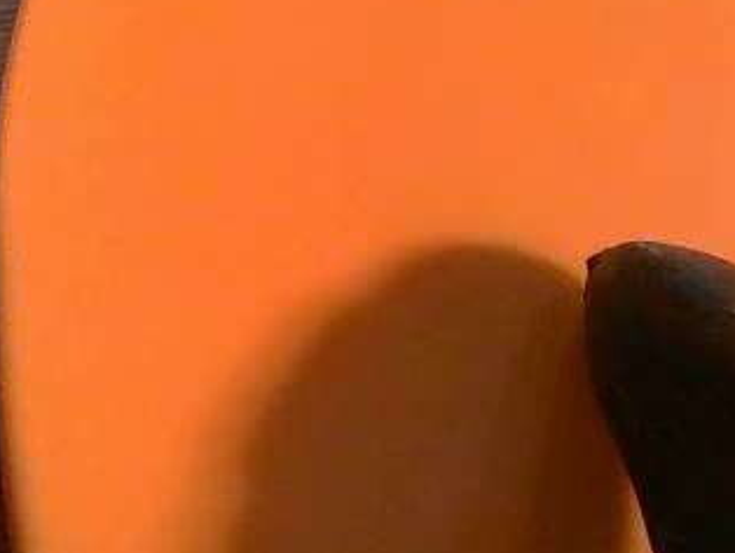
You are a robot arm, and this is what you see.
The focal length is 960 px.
Query: Estimate, in the real 3D scene, the distance from point (328, 230) to point (593, 401). Round it.
Result: About 0.03 m
Query: I need to know: is point (83, 432) over 0.2 m from the camera?
Result: No
Query: Work out how far point (328, 230) is from the camera's viewpoint. Round it.
Result: About 0.10 m
Query: How far from the camera would you say point (586, 221) is? Round it.
Result: About 0.11 m
